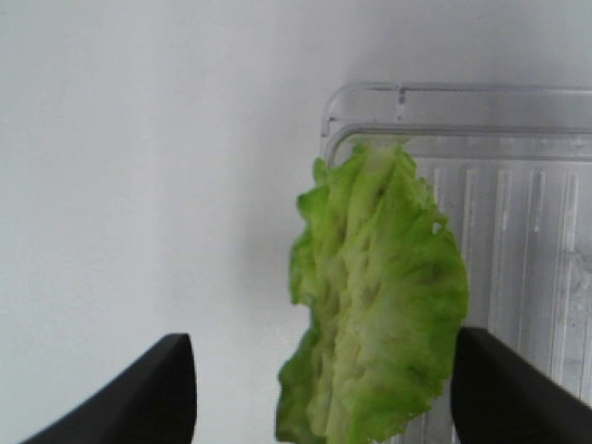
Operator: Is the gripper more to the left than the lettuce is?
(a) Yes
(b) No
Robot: (a) Yes
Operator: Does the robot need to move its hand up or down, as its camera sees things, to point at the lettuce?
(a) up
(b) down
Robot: (a) up
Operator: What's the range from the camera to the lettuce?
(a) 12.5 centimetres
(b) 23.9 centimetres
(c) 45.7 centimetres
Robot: (a) 12.5 centimetres
